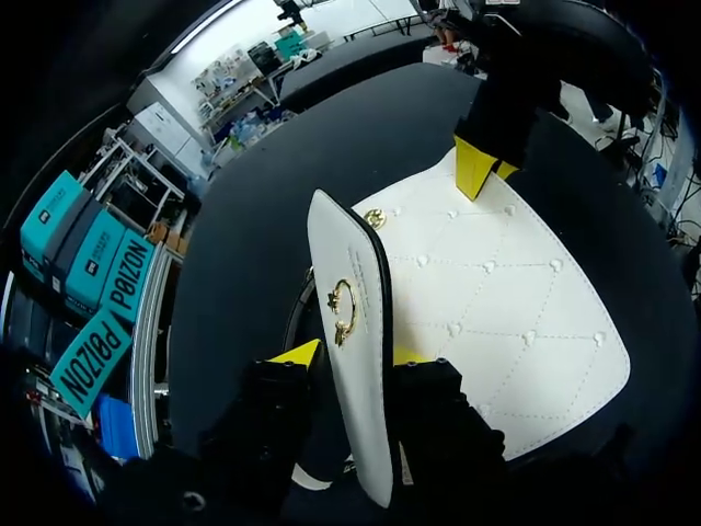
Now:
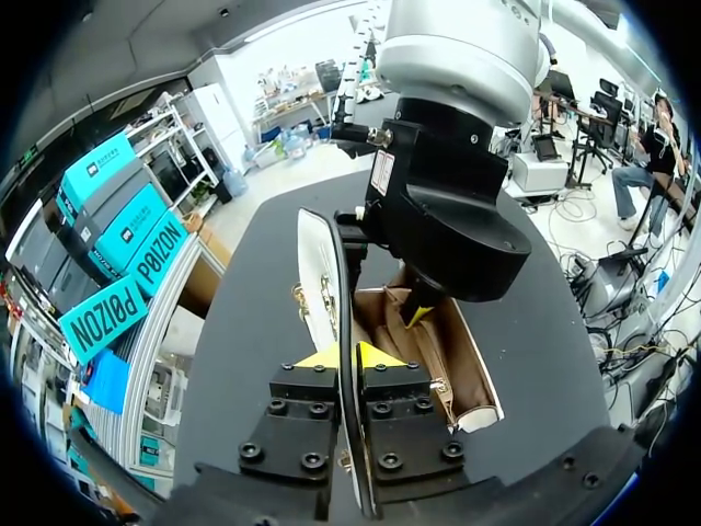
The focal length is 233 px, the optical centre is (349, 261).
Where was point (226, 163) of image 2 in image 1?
[186, 174]
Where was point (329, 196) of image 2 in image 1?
[279, 145]
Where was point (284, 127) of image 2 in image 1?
[234, 121]
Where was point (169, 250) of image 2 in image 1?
[138, 269]
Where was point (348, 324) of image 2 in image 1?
moved
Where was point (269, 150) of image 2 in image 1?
[226, 147]
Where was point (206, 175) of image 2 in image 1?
[171, 192]
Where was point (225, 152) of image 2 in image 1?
[182, 164]
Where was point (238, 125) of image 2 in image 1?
[188, 134]
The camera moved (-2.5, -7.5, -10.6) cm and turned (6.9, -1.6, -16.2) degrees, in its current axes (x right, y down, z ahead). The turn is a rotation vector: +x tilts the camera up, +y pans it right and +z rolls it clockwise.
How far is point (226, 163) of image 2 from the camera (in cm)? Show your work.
Same point in image 1: (186, 174)
Lens distortion: too large to triangulate
Depth by eye ~ 317.4 cm
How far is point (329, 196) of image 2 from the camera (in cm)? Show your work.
Same point in image 1: (279, 145)
Lens distortion: too large to triangulate
Depth by eye ~ 62.4 cm
